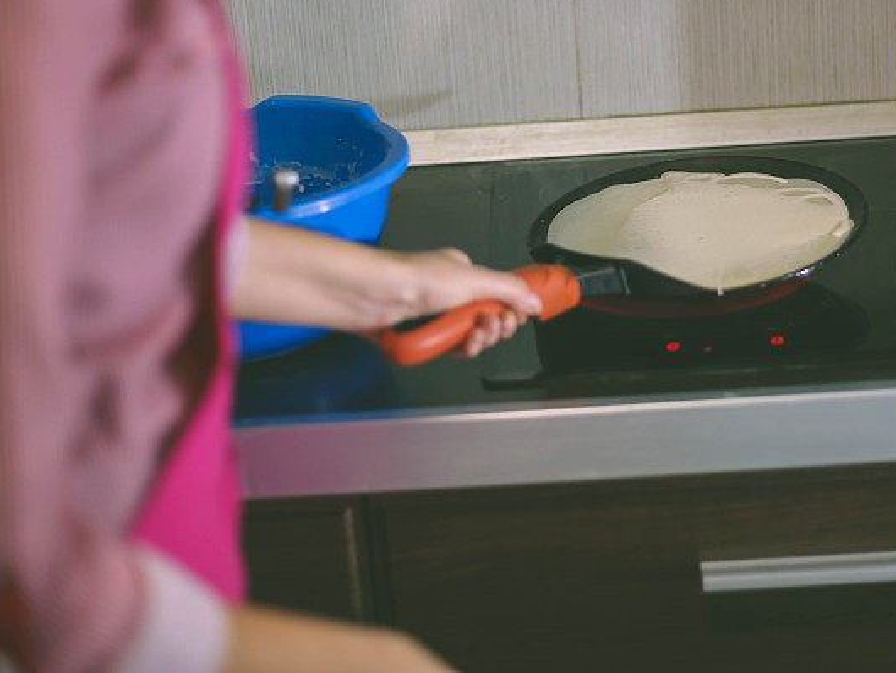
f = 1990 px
Is it the pink apron or the frying pan that's closer to the camera?
Answer:
The pink apron
What's the depth of the blue plastic bowl in this frame, in m?
Answer:
About 1.67 m
Straight-line distance, the point at (734, 119) to the pink apron at pixel (205, 437), in m?
Answer:
About 0.87 m
Which is closest to the camera between the point at (734, 119) and the point at (87, 355)?
Answer:
The point at (87, 355)
